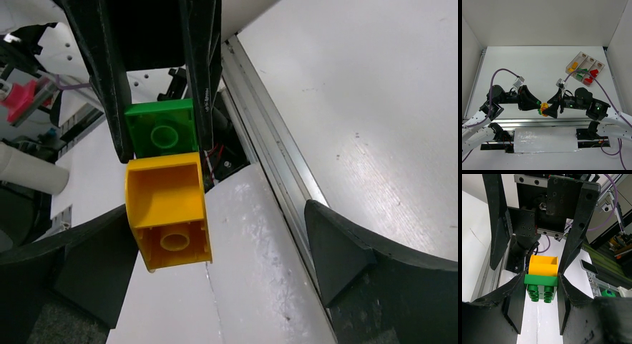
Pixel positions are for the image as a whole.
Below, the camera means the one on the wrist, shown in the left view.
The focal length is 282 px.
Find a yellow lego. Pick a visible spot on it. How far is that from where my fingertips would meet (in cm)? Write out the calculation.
Where the fingertips would meet: pixel (224, 206), depth: about 14.9 cm
Yellow lego: pixel (168, 210), depth: about 11.8 cm
Forward = object depth - fingertip depth = 11.8 - 14.9 = -3.1 cm
Right of the fingertips: about -2.2 cm
Down from the fingertips: about -0.2 cm
Distance = sqrt(forward^2 + right^2 + down^2) = sqrt((-3.1)^2 + (-2.2)^2 + (-0.2)^2) = 3.8 cm
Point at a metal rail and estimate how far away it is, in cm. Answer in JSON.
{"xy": [276, 179], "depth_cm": 45.7}
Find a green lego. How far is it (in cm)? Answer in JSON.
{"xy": [163, 133], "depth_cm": 13.4}
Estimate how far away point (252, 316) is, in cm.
38.7
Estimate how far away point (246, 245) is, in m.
0.430
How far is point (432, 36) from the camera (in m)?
0.406
